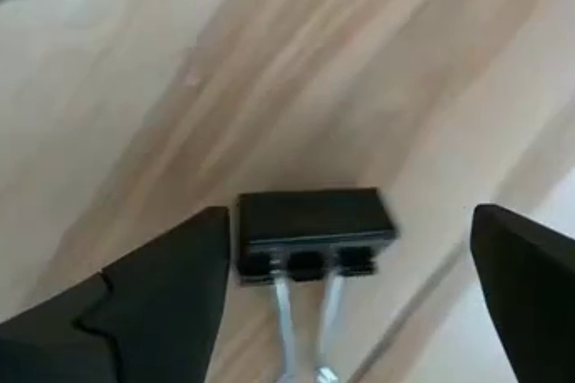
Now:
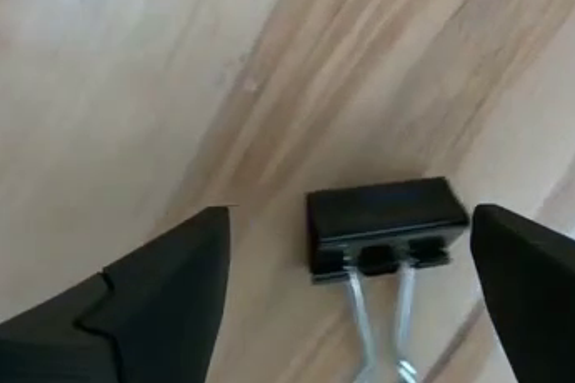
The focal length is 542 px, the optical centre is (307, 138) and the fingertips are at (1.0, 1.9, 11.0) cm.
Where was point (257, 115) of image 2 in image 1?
[195, 113]
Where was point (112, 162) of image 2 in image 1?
[39, 151]
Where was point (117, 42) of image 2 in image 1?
[55, 27]
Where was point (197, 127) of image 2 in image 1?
[132, 121]
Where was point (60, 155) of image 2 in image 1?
out of view
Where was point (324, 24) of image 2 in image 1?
[272, 26]
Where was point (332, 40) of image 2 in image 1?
[279, 43]
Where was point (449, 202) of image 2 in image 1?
[380, 213]
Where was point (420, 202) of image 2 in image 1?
[353, 211]
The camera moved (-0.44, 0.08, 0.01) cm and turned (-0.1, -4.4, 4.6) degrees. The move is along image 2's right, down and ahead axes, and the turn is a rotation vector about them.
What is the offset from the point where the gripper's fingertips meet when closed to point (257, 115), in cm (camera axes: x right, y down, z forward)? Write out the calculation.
In image 1: (195, 113)
Lens distortion: small
Corrected for the turn = (195, 113) rotated by (0.1, 4.4, -4.6) degrees = (236, 120)
Shift in x = 236 − 257 = -21 px
Pixels from centre = 236 − 307 = -71 px
Depth = (focal length × move right − pixels from centre × move ahead) ÷ shift = (542 × (-0.44) − (-71) × 0.01) ÷ (-21) = (-238.48 − (-0.71)) ÷ (-21) = -237.77 ÷ (-21) = 11.3 cm
Right of the camera = (x − centre x) × depth ÷ focal length = (257 − 307) × 11.3 ÷ 542 = -1.0 cm
Down from the camera = (y − centre y) × depth ÷ focal length = (115 − 138) × 11.3 ÷ 542 = -0.5 cm
From the fingertips = (right, down, depth) − fingertips = (-1.0, -0.5, 11.3) − (1.0, 1.9, 11.0) = (-2.0, -2.4, 0.3) cm
Is that point where the fingertips would close? no
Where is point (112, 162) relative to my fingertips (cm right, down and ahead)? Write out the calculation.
In image 1: (39, 151)
Lens distortion: small
Corrected for the turn = (39, 151) rotated by (0.1, 4.4, -4.6) degrees = (91, 169)
Shift in x = 91 − 112 = -21 px
Pixels from centre = 91 − 307 = -216 px
Depth = (focal length × move right − pixels from centre × move ahead) ÷ shift = (542 × (-0.44) − (-216) × 0.01) ÷ (-21) = (-238.48 − (-2.16)) ÷ (-21) = -236.32 ÷ (-21) = 11.3 cm
Right of the camera = (x − centre x) × depth ÷ focal length = (112 − 307) × 11.3 ÷ 542 = -4.1 cm
Down from the camera = (y − centre y) × depth ÷ focal length = (162 − 138) × 11.3 ÷ 542 = 0.5 cm
From the fingertips = (right, down, depth) − fingertips = (-4.1, 0.5, 11.3) − (1.0, 1.9, 11.0) = (-5.1, -1.4, 0.3) cm
Is that point where the fingertips would close? no
